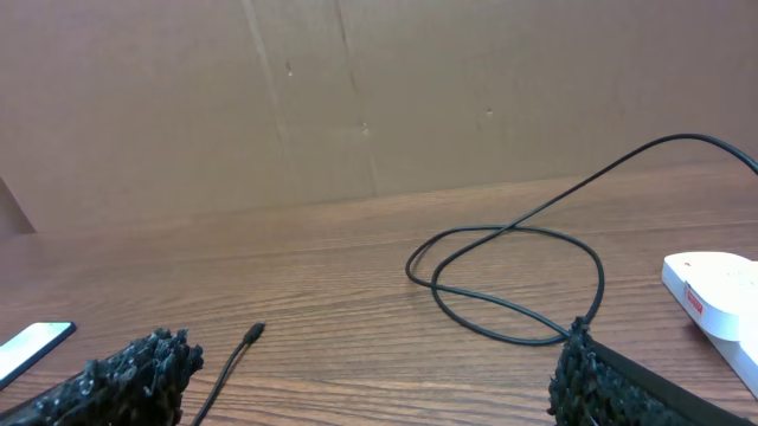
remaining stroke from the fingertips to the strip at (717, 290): 145 millimetres
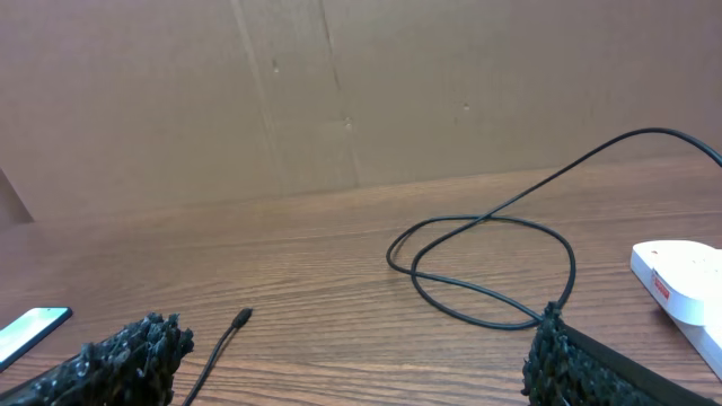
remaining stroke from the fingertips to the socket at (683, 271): 153 millimetres
